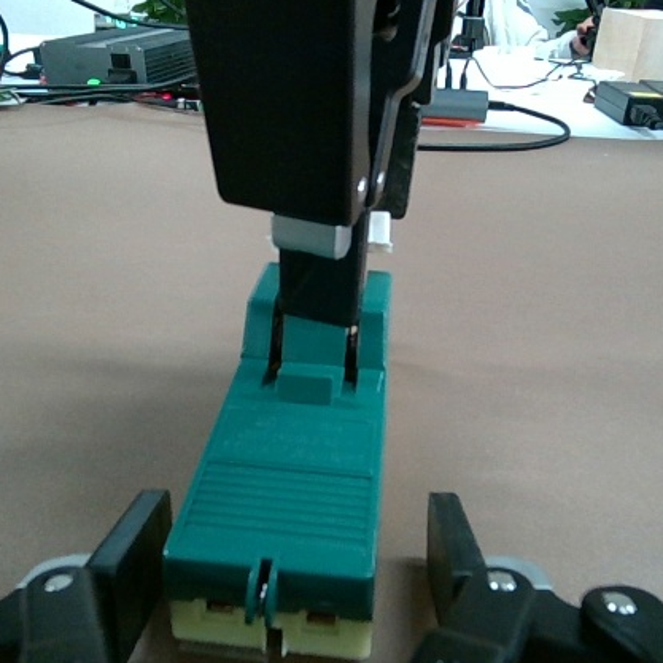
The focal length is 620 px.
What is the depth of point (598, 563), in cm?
15.9
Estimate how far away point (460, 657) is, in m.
0.086
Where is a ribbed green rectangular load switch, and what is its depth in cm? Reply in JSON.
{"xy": [272, 542], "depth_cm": 12.7}
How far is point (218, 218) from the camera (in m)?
0.365
